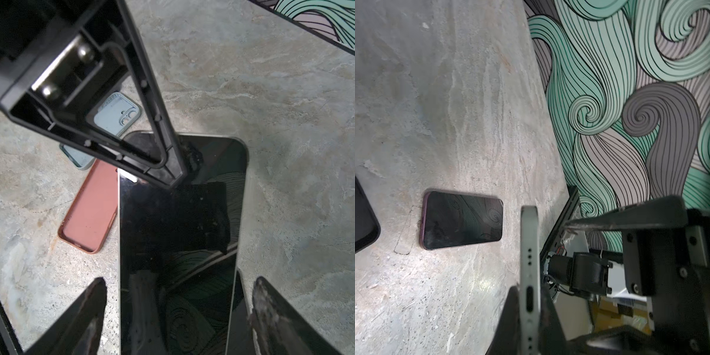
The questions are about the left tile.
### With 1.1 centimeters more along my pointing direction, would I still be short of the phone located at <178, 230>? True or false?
true

